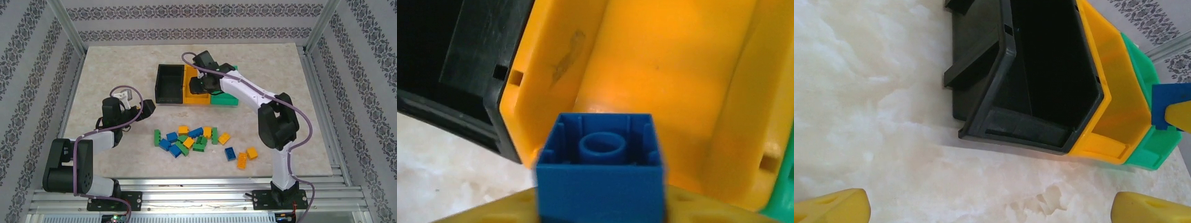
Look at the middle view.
- the black bin at (x=471, y=45) offset from fingertips: left 11 centimetres; up 1 centimetre; forward 15 centimetres
- sideways offset of the yellow-orange bin at (x=685, y=58) from fingertips: right 6 centimetres
